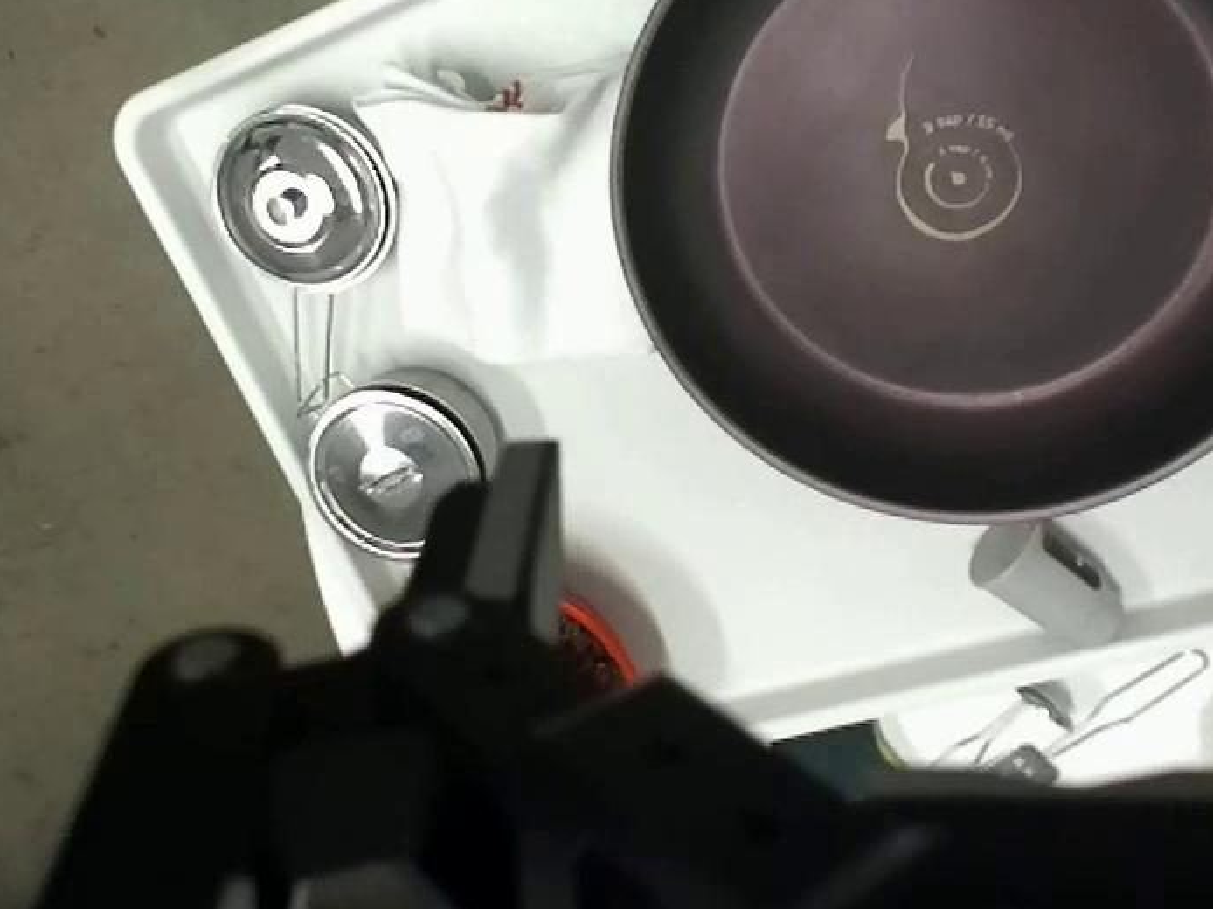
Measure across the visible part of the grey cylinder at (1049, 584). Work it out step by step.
Real size ≈ 4.7 cm
Endpoints: (1028, 618), (1077, 542)
Apparent size = √((1077 - 1028)² + (618 - 542)²) = 90 px
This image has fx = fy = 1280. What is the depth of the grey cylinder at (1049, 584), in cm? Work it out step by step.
Depth = focal length · real size / apparent size = 1280 · 4.7 / 90 = 66.8 cm
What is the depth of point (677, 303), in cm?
61.1
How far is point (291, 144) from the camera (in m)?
0.641
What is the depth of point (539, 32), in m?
0.627
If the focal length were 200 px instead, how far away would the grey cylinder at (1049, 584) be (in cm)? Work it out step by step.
Depth = focal length · real size / apparent size = 200 · 4.7 / 90 = 10.4 cm
